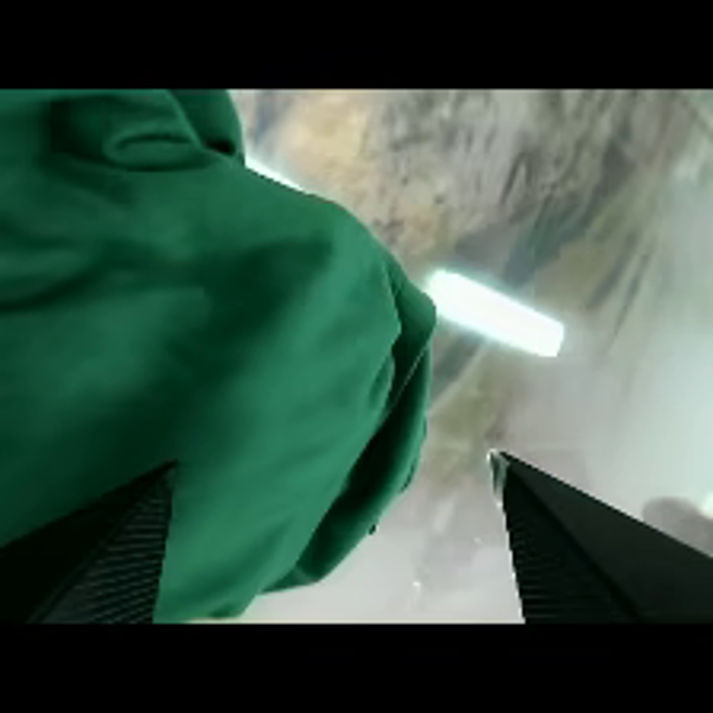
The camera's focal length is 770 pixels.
Tell me how far into the scene the point at (119,138) sits, measured from the camera. Answer in inches. 8.2 inches
The point at (351,160): more than 20 inches from the lens or not? no
What's the straight distance from the point at (612,459) over to the point at (351,160)? Answer in inches. 12.2 inches
What's the distance from my viewpoint to the point at (590,237)? Answer in inches. 16.0 inches
the depth at the point at (536,151)? Answer in inches. 14.0 inches
Depth estimate for the point at (679,456), please. Answer in inches. 22.4 inches
Compute the depth of the point at (243,112) in camera coordinates. Answer in inches. 9.8 inches
Judging from the image, how far is the point at (536,151) from the point at (679,456)? Answer in inches. 12.5 inches
